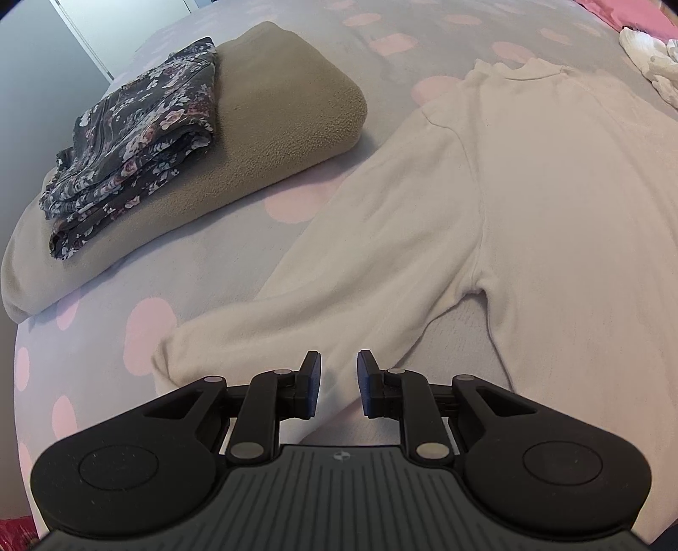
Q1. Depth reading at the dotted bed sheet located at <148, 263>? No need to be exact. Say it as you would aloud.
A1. Two hundred sixty-eight millimetres.

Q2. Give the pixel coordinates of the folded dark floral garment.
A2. <136, 136>

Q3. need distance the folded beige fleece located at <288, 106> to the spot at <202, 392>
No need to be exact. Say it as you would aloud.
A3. Two hundred twenty-nine millimetres.

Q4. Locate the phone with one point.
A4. No phone visible.

